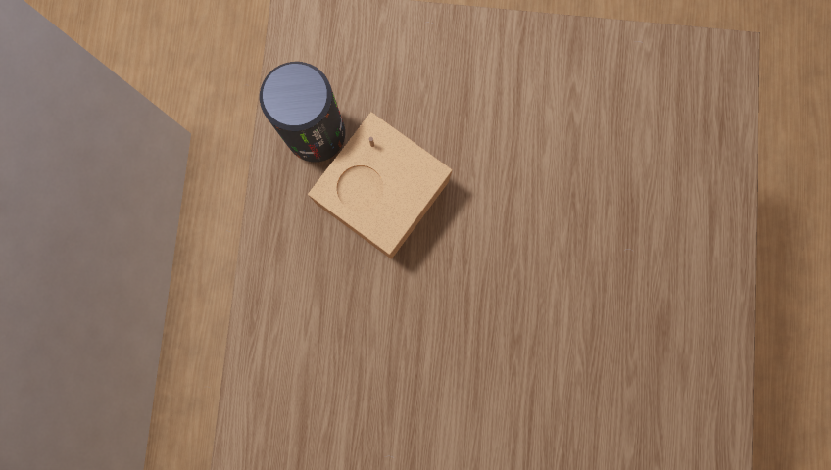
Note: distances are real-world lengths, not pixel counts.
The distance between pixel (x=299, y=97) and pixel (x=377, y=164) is 103 mm.
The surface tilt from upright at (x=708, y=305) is 90 degrees.
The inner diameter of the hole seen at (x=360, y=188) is 47 mm.
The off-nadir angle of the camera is 7 degrees.
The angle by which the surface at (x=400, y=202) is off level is 0 degrees.
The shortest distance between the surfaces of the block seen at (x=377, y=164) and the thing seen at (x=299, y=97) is 16 mm.
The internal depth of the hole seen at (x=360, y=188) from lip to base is 5 mm.
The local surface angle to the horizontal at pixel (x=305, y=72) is 0 degrees.
